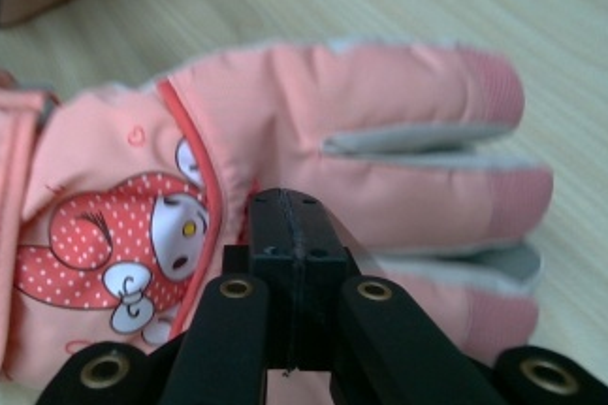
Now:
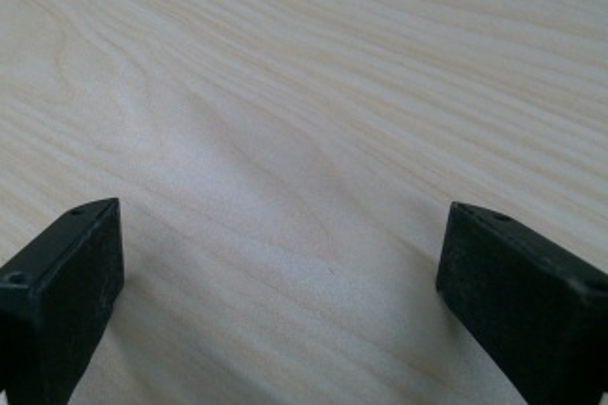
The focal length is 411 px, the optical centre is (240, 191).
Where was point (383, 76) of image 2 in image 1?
out of view
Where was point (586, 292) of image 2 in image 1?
on the gripper
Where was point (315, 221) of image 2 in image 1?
out of view
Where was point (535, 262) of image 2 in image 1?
on the gripper
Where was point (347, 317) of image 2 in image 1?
out of view
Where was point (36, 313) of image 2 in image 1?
on the gripper
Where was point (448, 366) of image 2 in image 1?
out of view
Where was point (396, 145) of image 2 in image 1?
out of view
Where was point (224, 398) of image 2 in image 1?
out of view
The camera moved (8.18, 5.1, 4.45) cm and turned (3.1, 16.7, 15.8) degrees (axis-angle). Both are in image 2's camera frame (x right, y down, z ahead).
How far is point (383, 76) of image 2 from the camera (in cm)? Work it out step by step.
In image 1: out of view, so can't triangulate
Estimated depth: about 13.7 cm
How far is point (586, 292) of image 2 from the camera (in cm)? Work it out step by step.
In image 1: it moves with the camera, so can't triangulate
Estimated depth: about 5.7 cm
